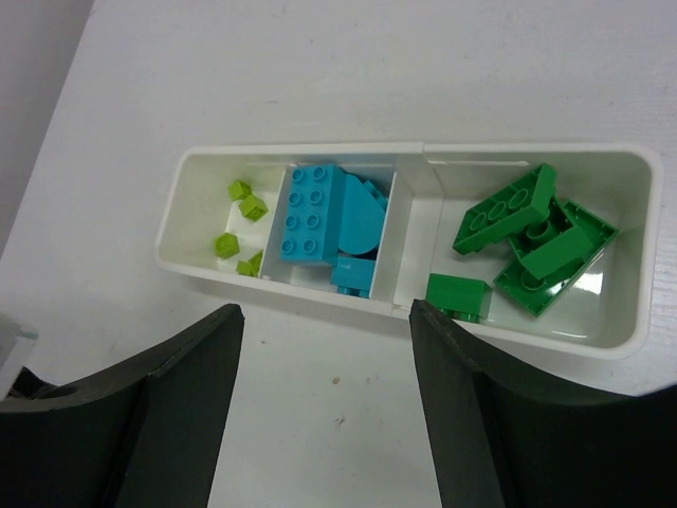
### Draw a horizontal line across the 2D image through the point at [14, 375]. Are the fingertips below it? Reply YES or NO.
NO.

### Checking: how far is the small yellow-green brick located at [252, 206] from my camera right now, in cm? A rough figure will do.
34 cm.

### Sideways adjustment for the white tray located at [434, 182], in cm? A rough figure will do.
Right by 7 cm.

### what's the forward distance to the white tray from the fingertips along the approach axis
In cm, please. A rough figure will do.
13 cm.

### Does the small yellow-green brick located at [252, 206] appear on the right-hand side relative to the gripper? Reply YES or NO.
NO.

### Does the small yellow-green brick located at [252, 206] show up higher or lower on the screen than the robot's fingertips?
Higher.

